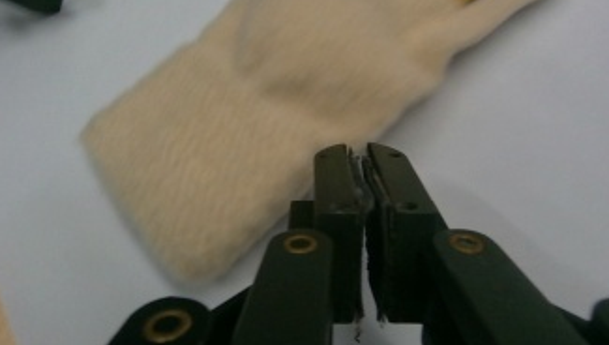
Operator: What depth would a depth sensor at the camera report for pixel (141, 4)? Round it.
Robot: 0.19 meters
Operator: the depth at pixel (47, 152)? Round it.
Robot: 0.16 meters
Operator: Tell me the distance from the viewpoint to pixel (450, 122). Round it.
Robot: 0.14 meters
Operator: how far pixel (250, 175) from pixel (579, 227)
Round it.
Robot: 0.10 meters
